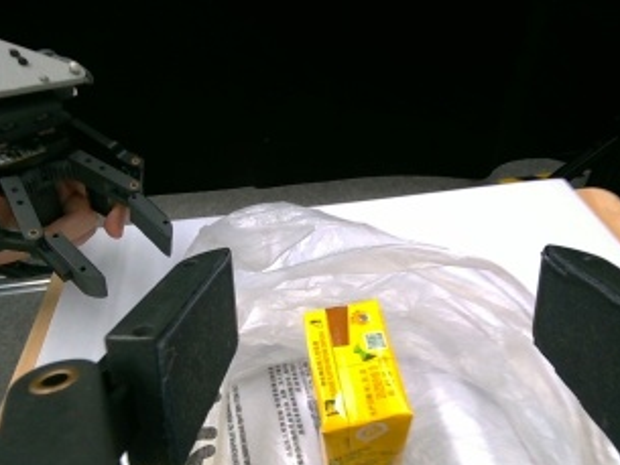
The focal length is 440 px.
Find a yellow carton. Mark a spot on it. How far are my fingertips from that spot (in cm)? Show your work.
Where the fingertips would meet: at (383, 277), depth: about 11.2 cm
Yellow carton: at (356, 401), depth: about 19.0 cm
Ahead = object depth - fingertip depth = 19.0 - 11.2 = 7.8 cm
Right of the fingertips: about -0.5 cm
Down from the fingertips: about 5.9 cm
Distance = sqrt(ahead^2 + right^2 + down^2) = sqrt(7.8^2 + (-0.5)^2 + 5.9^2) = 9.8 cm
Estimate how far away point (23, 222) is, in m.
0.245
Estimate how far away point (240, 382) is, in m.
0.310
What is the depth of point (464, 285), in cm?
24.0
